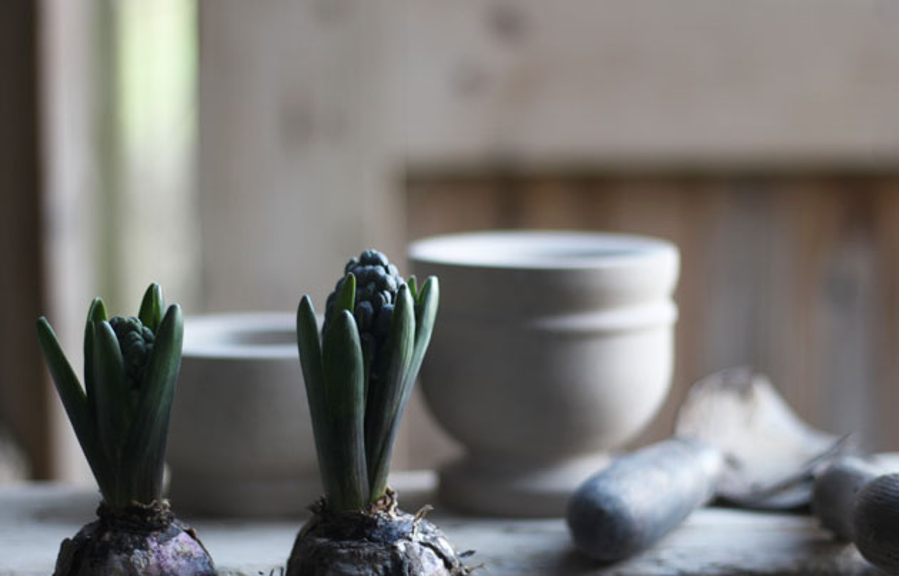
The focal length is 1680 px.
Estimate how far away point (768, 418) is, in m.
0.98
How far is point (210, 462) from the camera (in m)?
0.85
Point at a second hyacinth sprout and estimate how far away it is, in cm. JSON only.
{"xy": [363, 374], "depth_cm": 71.1}
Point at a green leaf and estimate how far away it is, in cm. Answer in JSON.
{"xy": [388, 394], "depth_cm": 72.3}
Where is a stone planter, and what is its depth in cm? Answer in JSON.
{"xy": [544, 358], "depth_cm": 85.7}
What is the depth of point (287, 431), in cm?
84.8
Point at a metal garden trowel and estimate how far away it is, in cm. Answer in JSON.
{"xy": [702, 468], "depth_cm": 87.5}
